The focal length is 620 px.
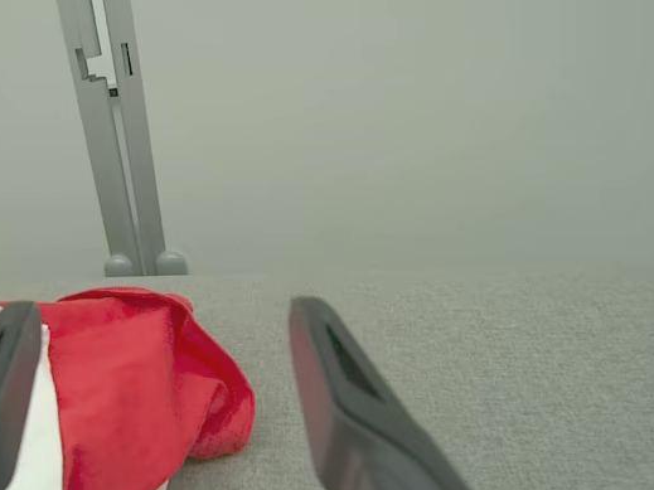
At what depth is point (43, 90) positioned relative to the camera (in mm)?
670

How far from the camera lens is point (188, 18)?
65.6cm

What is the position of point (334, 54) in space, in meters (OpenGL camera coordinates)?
(0.006, 0.198, -0.684)

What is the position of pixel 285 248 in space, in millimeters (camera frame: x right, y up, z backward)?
(-49, -5, -775)

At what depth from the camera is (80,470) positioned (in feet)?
0.664

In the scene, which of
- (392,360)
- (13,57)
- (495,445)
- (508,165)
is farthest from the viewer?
(508,165)

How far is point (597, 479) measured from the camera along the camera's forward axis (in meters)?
0.285

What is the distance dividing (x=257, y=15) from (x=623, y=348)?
46.5cm

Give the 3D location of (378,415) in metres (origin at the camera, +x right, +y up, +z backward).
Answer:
(0.007, -0.023, -0.087)

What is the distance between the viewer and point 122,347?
26.2 cm

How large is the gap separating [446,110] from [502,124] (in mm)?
58

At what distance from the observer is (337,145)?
0.724 m

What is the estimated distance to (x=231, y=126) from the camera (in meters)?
0.707

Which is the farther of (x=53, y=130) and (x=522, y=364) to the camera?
(x=53, y=130)

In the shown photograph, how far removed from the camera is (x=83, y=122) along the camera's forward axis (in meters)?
0.692

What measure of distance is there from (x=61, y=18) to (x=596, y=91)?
55.7 cm

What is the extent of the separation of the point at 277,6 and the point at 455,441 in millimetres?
500

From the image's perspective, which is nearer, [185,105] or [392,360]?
[392,360]

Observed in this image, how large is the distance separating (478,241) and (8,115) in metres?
0.565

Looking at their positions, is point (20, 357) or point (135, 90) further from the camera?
point (135, 90)

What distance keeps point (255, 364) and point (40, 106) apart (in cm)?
49.6

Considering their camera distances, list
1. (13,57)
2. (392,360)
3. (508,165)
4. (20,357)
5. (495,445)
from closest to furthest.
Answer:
(20,357) < (495,445) < (392,360) < (13,57) < (508,165)

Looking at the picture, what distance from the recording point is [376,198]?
754mm
